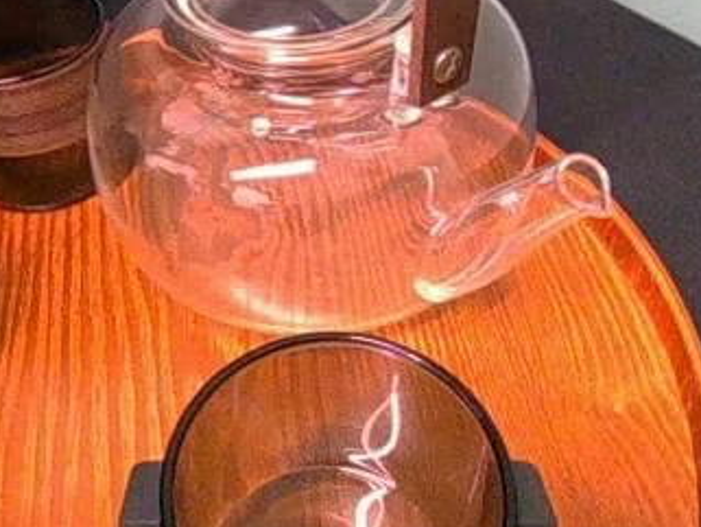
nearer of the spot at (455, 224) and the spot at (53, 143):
The spot at (455, 224).
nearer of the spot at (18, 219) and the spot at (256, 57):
The spot at (256, 57).
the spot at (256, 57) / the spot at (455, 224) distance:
0.069 meters.
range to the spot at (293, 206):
0.233 meters.
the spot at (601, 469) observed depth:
0.241 meters.
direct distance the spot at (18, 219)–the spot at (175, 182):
0.099 meters.
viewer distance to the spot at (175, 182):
0.242 meters.
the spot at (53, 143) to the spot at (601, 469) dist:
0.203 meters.
